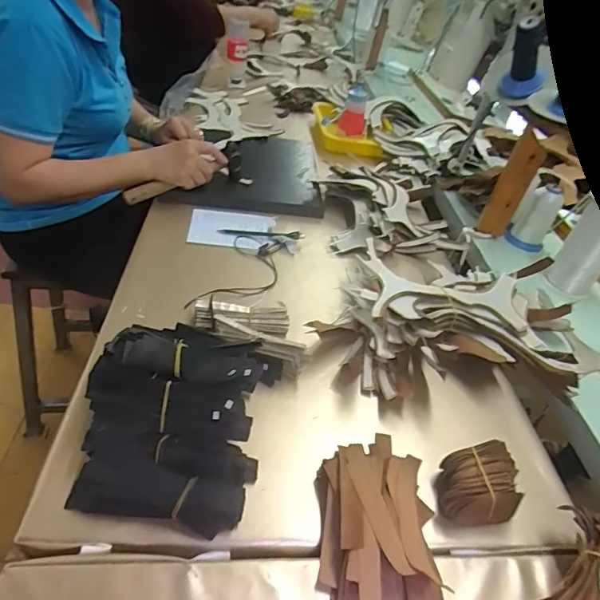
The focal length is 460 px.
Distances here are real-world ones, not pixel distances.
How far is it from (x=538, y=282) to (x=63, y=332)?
3.996 feet

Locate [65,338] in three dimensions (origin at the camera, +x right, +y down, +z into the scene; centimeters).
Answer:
(-68.2, 11.2, 132.6)

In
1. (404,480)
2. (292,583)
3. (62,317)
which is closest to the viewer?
(292,583)

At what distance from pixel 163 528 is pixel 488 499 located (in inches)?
11.54

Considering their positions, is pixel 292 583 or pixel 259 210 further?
pixel 259 210

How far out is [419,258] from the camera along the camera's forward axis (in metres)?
0.78

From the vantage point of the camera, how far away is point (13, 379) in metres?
1.24

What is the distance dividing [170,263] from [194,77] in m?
0.88

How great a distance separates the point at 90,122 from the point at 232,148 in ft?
0.78

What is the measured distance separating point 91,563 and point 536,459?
0.46 metres

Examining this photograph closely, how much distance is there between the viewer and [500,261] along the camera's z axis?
2.608 ft

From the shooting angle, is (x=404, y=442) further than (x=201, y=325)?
No

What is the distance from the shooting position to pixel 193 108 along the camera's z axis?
3.576 feet

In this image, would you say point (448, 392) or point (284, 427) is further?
point (448, 392)

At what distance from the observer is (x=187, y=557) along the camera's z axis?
38.3cm

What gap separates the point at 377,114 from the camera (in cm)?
112.3

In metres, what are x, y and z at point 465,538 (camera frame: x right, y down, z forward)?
(0.156, 0.226, 0.431)

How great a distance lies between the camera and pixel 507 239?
2.675 ft

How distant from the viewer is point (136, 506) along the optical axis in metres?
0.39

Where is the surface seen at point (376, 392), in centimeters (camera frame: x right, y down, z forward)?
(9.2, 11.1, 54.8)

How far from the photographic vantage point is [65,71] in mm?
664

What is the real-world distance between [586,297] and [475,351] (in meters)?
0.29

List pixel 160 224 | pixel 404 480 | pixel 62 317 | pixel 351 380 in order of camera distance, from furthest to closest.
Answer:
1. pixel 62 317
2. pixel 160 224
3. pixel 351 380
4. pixel 404 480
